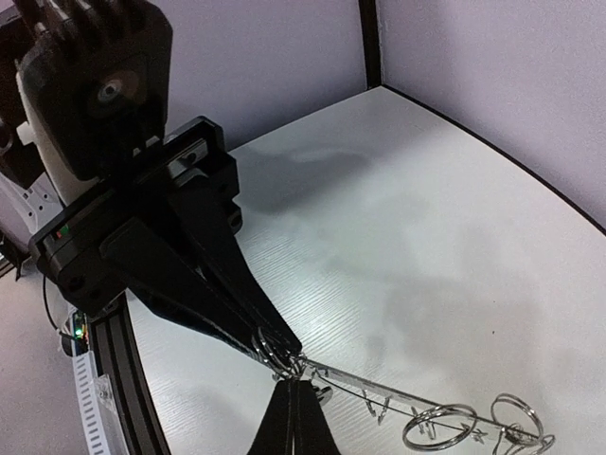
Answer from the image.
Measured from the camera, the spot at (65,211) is 109 millimeters away.
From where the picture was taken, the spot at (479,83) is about 514 millimeters away.
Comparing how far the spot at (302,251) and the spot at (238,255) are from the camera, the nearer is the spot at (238,255).
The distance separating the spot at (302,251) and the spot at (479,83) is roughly 468 millimeters.
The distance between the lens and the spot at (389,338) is 360 millimeters.
